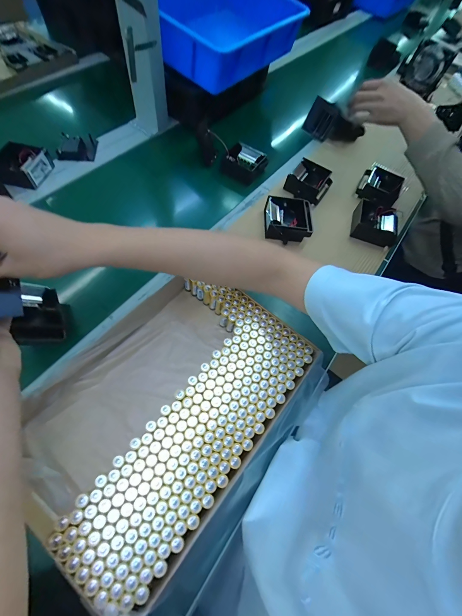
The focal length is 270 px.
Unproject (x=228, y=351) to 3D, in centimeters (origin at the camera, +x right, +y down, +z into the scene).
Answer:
(-0.4, 6.3, 38.7)

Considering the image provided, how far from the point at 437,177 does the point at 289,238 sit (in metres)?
0.327

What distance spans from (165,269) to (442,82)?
1406mm

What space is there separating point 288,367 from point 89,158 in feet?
2.066

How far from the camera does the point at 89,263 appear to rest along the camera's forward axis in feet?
1.000

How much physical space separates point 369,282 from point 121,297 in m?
0.415

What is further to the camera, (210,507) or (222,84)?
(222,84)

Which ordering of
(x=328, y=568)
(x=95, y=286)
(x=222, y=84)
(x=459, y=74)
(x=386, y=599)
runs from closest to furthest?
(x=386, y=599) → (x=328, y=568) → (x=95, y=286) → (x=222, y=84) → (x=459, y=74)

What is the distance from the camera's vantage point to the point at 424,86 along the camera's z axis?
1.076 m

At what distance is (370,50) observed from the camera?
104.1 cm

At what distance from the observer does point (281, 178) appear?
2.072 ft

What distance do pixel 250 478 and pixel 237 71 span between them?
2.640 feet

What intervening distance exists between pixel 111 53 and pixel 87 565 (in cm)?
123.2

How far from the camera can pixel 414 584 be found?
0.495ft

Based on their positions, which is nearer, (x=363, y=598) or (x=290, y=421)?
(x=363, y=598)

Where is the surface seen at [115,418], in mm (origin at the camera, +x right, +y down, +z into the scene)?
(-161, 155, 373)

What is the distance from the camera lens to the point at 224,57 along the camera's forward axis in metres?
0.554

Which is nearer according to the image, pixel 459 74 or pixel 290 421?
pixel 290 421

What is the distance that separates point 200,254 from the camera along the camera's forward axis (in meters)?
0.349

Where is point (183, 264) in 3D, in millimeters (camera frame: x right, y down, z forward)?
(-62, -57, 349)

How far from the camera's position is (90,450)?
1.155 ft

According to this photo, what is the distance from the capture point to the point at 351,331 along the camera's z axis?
0.304 m

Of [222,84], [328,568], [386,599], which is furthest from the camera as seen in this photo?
[222,84]
